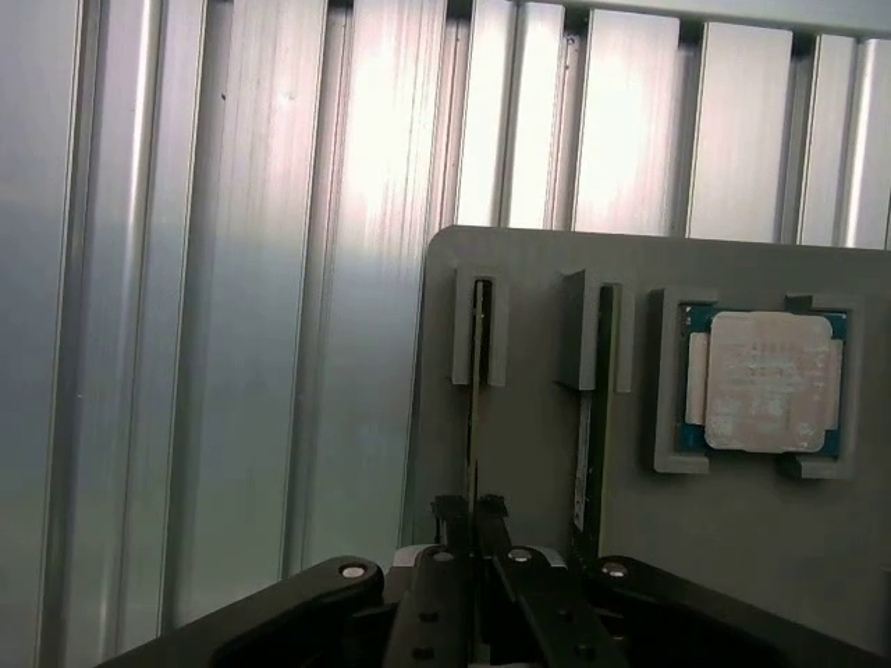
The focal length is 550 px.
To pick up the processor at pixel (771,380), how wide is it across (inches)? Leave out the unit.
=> 1.9
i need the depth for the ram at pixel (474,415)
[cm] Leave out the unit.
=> 15.4
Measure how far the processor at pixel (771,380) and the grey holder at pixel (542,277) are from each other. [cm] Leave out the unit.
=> 7.6
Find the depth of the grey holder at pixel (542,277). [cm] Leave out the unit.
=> 17.5
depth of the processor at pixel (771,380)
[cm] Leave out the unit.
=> 16.4
